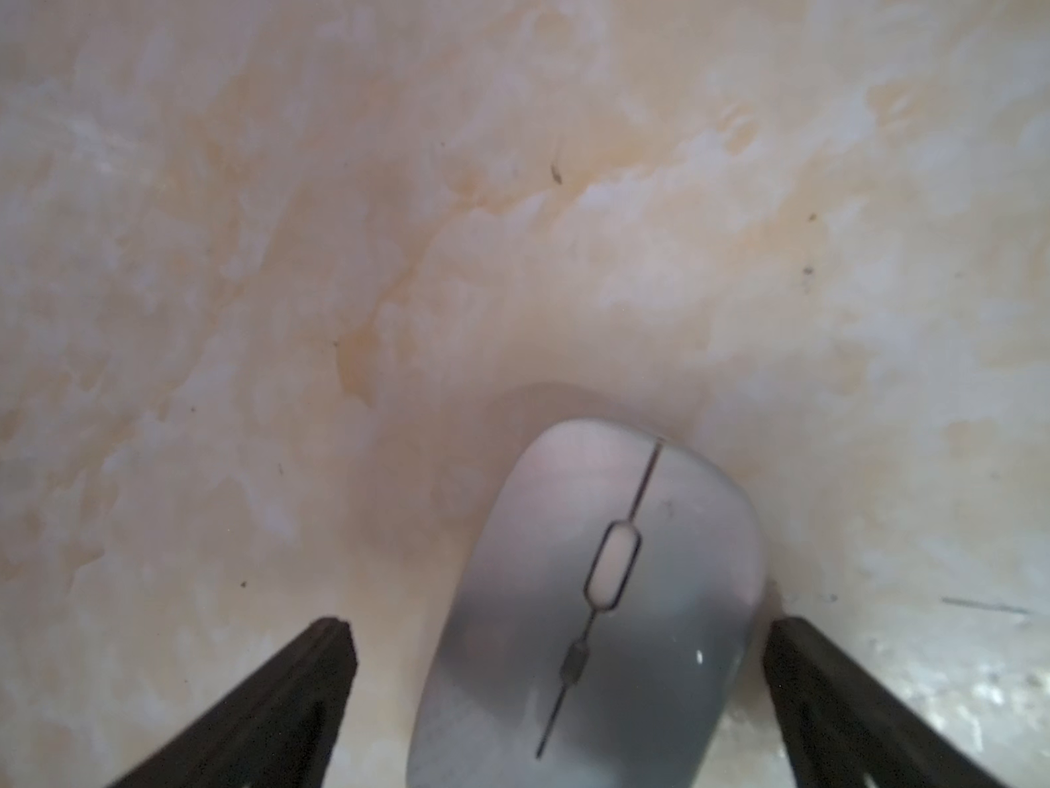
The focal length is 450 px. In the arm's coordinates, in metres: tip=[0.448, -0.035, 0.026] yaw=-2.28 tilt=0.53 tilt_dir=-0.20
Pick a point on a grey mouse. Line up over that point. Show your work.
Grey mouse: pixel (601, 619)
Spot straight below the gripper: (552, 644)
Error right in the image ≈ 0.011 m
Error up in the image ≈ 0.008 m
Image right, in the arm's axes = (cos(yaw), sin(yaw)) = (cos(-2.28), sin(-2.28)) = (-0.651, -0.759)
Image up, in the arm's axes = (-sin(yaw), cos(yaw)) = (0.759, -0.651)
Move = error right · image right + error up · image up = 0.011 · (-0.651, -0.759) + 0.008 · (0.759, -0.651) = (-0.001, -0.014) m
Target = tip + move = (0.448, -0.035) + (-0.001, -0.014) = (0.447, -0.049) m
Distance to move = √((-0.001)² + (-0.014)²) = 0.014 m
Already lined up (within 0.02 m)? 0.014 < 0.02, so yes
